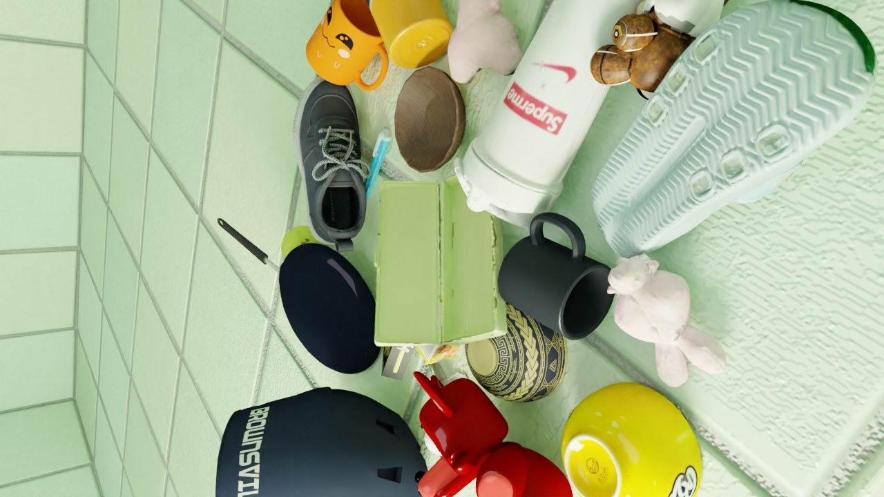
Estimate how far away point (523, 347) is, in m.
0.603
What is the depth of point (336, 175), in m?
0.778
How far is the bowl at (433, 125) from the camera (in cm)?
71.7
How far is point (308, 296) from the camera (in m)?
0.916
